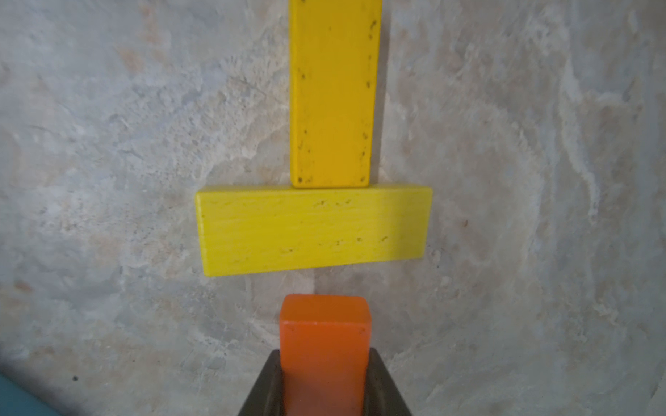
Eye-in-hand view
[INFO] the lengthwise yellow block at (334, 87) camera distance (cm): 8.7
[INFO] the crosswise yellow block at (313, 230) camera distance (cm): 9.4
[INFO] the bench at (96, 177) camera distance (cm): 8.2
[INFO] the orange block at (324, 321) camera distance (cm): 7.6
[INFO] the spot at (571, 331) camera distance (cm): 18.4
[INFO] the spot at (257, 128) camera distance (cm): 9.4
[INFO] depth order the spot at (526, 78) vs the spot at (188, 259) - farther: spot at (526, 78)
